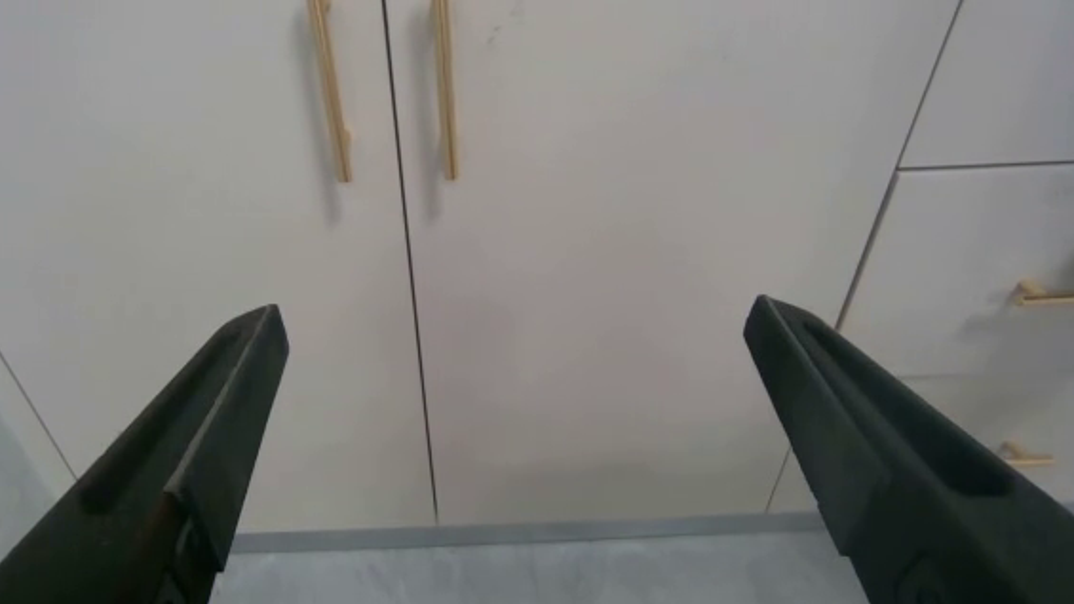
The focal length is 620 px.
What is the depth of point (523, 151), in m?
0.489
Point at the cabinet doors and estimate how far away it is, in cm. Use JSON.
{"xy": [630, 283], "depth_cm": 56.2}
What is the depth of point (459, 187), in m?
0.506
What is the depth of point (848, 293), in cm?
57.6
